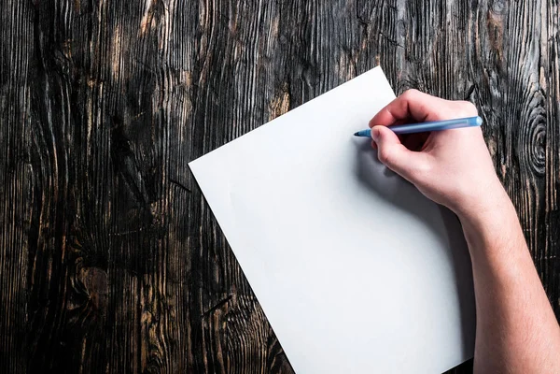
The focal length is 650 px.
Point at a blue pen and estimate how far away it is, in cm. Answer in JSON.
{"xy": [428, 126], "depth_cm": 64.3}
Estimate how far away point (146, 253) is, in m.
0.703
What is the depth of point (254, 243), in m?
0.699
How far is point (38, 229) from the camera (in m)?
0.710
